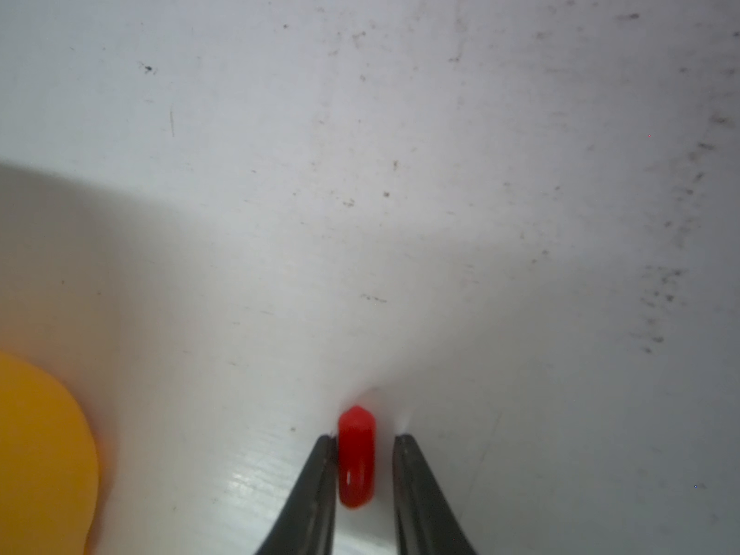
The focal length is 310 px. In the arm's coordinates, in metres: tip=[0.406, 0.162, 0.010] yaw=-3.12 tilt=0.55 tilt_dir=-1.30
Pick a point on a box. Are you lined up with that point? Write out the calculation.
Box: pixel (0, 432)
Spot straight below the gripper: (359, 454)
Offset right in the image: about -0.101 m
Offset up in the image: about 0.007 m
Image right, in the arm's axes = (cos(yaw), sin(yaw)) = (cos(-3.12), sin(-3.12)) = (-1.000, -0.022)
Image up, in the arm's axes = (-sin(yaw), cos(yaw)) = (0.022, -1.000)
Move = offset right * image right + offset up * image up = -0.101 * (-1.000, -0.022) + 0.007 * (0.022, -1.000) = (0.101, -0.005) m
Goal = tip + move = (0.406, 0.162) + (0.101, -0.005) = (0.507, 0.157) m
Length of the move = sqrt(0.101^2 + (-0.005)^2) = 0.101 m
Lined up (within 0.02 m)? 0.101 >= 0.02, so no
